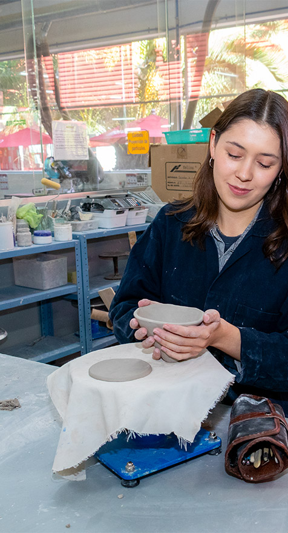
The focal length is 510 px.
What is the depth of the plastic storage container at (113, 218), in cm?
353.5
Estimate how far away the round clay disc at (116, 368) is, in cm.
92.1
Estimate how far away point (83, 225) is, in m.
3.42
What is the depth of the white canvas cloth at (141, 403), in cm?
86.2
